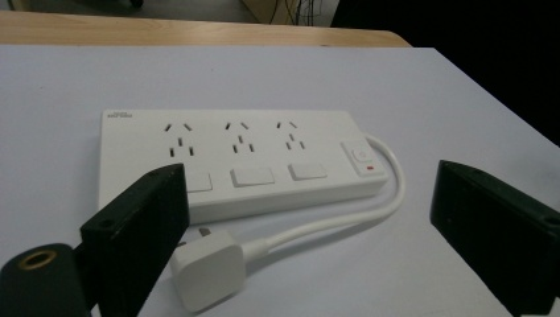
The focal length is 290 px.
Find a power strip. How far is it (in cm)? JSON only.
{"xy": [271, 161], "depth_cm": 21.3}
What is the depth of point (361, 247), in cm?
21.9
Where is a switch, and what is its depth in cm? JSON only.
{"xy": [246, 176], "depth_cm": 19.6}
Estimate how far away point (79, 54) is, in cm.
26.4
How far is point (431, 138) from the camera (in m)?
0.351
